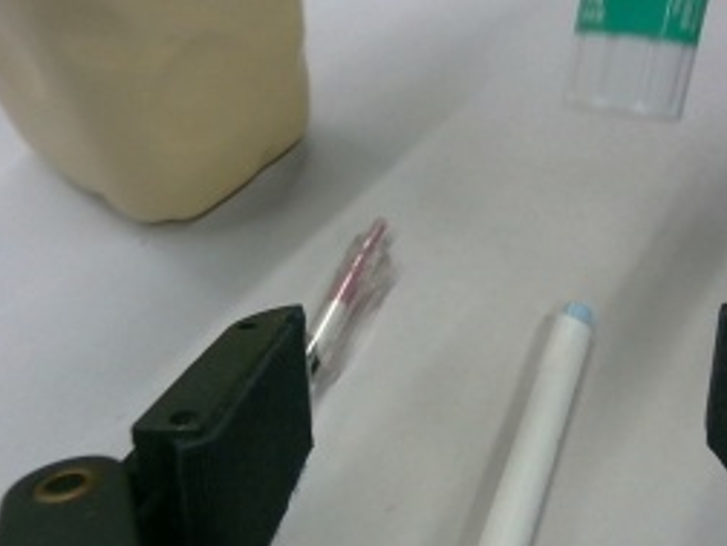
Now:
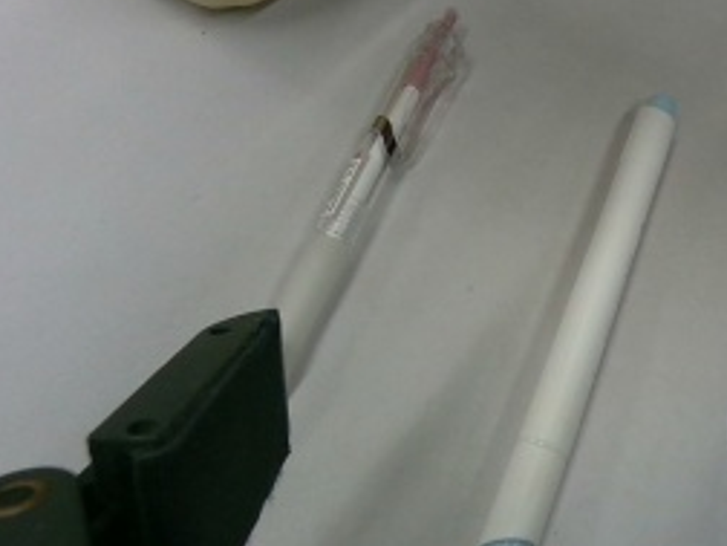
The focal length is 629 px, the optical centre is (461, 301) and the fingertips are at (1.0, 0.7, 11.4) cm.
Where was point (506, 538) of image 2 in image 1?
out of view
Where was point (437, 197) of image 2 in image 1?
[359, 412]
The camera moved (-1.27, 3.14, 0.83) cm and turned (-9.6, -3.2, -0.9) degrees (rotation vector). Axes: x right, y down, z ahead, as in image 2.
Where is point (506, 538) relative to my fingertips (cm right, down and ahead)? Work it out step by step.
Match in image 1: out of view, so can't triangulate
Depth by eye ~ 13.7 cm
Right of the camera = (x - centre x) * depth / focal length = (506 - 461) * 13.7 / 629 = 1.0 cm
Down from the camera = (y - centre y) * depth / focal length = (538 - 301) * 13.7 / 629 = 5.2 cm
Offset = (right, down, depth) - fingertips = (1.0, 5.2, 13.7) - (1.0, 0.7, 11.4) = (0.0, 4.5, 2.3) cm
Between the fingers? no
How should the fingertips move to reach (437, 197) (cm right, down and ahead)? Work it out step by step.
Match in image 1: (359, 412)
Lens distortion: small
Without the rotation = (359, 412) rotated by (9.6, 3.2, 0.9) degrees = (395, 304)
Parallax in y = 304 - 197 = 107 px
Pixels from centre = 304 - 301 = 3 px
Depth = (focal length * move down - pixels from centre * move ahead) / parallax = (629 * 3.14 - 3 * 0.83) / 107 = (1975.06 - 2.49) / 107 = 1972.57 / 107 = 18.4 cm
Right of the camera = (x - centre x) * depth / focal length = (437 - 461) * 18.4 / 629 = -0.7 cm
Down from the camera = (y - centre y) * depth / focal length = (197 - 301) * 18.4 / 629 = -3.0 cm
Offset = (right, down, depth) - fingertips = (-0.7, -3.0, 18.4) - (1.0, 0.7, 11.4) = (-1.7, -3.7, 7.0) cm
Between the fingers? no
